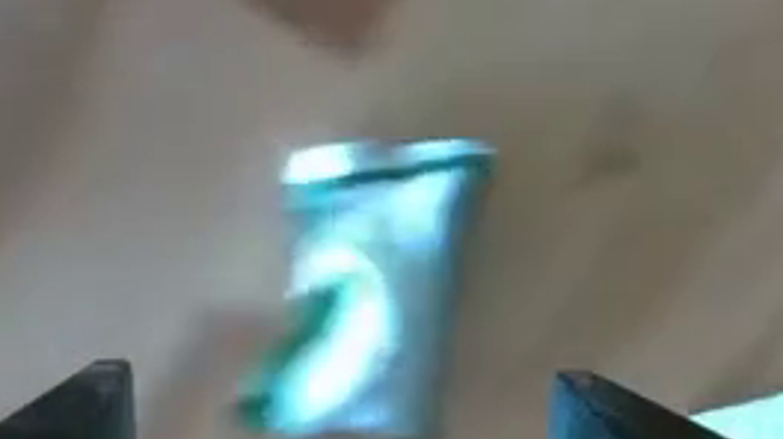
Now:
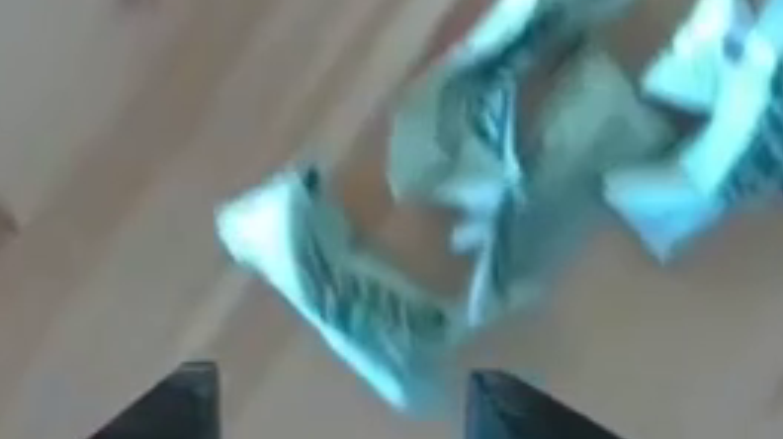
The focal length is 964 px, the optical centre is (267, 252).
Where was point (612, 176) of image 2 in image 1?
out of view
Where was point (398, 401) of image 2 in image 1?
out of view
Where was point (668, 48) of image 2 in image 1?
out of view
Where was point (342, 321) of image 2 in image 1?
out of view
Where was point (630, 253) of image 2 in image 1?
out of view
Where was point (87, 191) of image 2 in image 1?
[530, 393]
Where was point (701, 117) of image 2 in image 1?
out of view
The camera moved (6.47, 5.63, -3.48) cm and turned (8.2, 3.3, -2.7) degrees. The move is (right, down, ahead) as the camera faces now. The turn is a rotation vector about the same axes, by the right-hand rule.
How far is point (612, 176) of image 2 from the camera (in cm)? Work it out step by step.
Same point in image 1: out of view, so can't triangulate
Estimated depth ≈ 18.1 cm
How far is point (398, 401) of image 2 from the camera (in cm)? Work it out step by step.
Same point in image 1: out of view, so can't triangulate
Estimated depth ≈ 19.2 cm
